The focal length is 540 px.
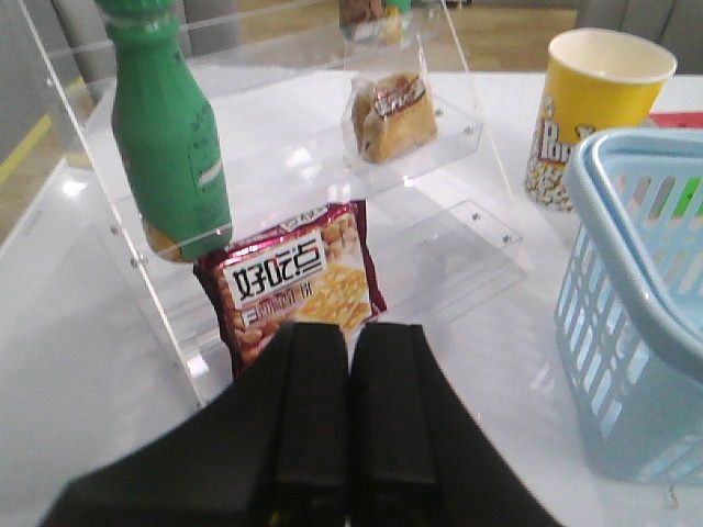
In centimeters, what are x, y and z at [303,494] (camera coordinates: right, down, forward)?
(-0.6, 3.4, 7.1)

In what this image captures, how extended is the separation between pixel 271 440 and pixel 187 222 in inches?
13.07

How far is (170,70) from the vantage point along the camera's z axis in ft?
1.07

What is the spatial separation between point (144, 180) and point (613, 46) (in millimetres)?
476

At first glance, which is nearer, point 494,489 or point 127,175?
point 494,489

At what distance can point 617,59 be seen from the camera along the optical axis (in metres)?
0.54

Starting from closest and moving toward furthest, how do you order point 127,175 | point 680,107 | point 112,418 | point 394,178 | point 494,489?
point 494,489 < point 127,175 < point 112,418 < point 394,178 < point 680,107

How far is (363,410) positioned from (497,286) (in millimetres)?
479

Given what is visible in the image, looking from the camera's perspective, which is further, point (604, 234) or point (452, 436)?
point (604, 234)

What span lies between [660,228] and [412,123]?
22.7cm

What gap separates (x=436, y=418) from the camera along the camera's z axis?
0.08 metres

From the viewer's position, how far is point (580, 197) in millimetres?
360

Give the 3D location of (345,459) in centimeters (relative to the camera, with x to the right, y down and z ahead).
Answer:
(-0.1, 3.0, 7.5)

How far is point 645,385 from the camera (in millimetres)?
326

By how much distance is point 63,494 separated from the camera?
62mm

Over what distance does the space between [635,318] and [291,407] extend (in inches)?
10.27

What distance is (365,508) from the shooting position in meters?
0.07

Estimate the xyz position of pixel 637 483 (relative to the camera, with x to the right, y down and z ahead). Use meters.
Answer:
(0.207, 0.178, 0.395)

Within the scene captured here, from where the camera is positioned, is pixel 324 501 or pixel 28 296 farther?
pixel 28 296

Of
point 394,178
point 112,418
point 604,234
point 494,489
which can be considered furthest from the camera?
point 394,178

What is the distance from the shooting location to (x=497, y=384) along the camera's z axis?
45.8 centimetres

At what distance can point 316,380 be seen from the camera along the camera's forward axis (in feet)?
0.30

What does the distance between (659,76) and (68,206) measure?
626 mm
